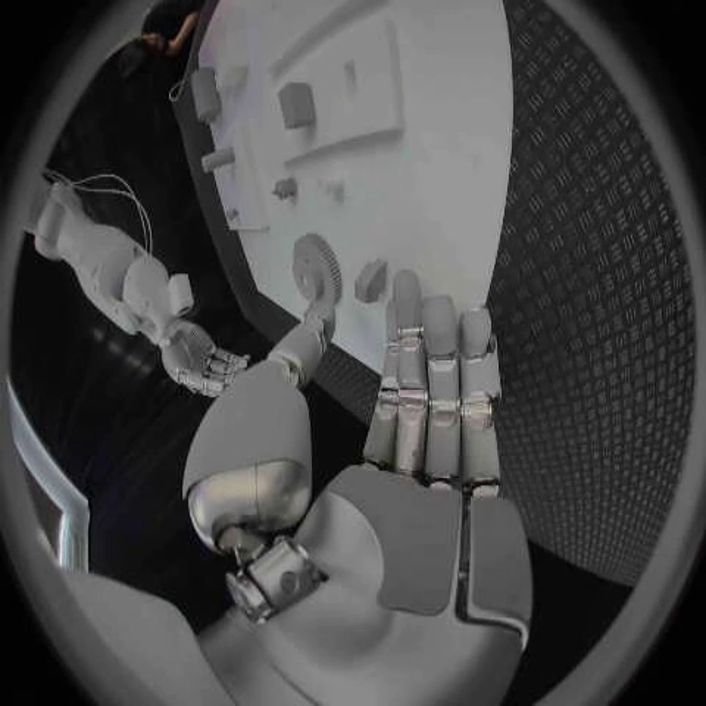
How much distance separates the camera from the spot at <353, 333>? Reply in plain English.
Roughly 206 millimeters.
Need to know the nearer one: the spot at <453, 262> or the spot at <299, 181>. Reply in plain English.
The spot at <453, 262> is closer to the camera.
Order the spot at <303, 258> and the spot at <452, 239> by distance to the camera: which is closest? Reply in plain English.
Pretty sure it's the spot at <452, 239>.
